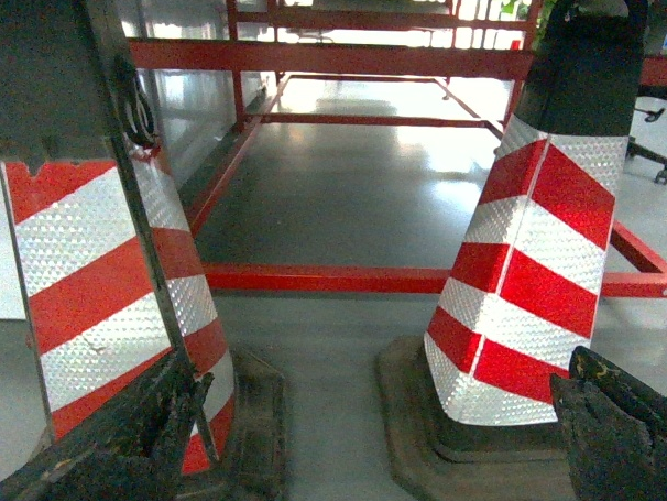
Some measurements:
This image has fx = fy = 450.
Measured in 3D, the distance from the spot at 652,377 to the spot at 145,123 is 97cm.
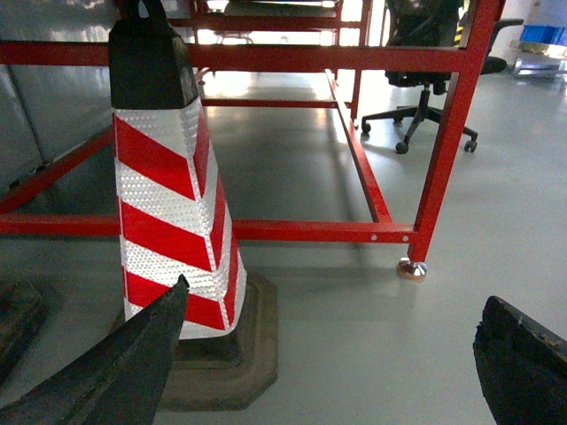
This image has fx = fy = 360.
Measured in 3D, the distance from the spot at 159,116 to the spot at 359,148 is 97cm.
